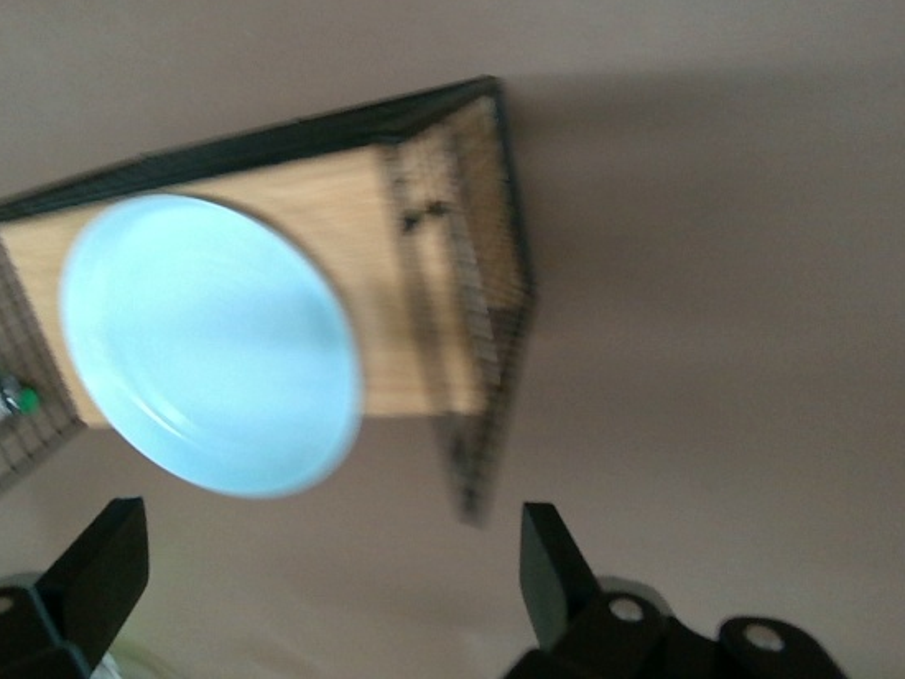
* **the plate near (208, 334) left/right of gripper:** left
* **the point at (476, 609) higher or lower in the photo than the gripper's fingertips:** lower
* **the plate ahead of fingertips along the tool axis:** 6 inches
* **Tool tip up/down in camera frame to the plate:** up
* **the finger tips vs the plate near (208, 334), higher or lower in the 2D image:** lower
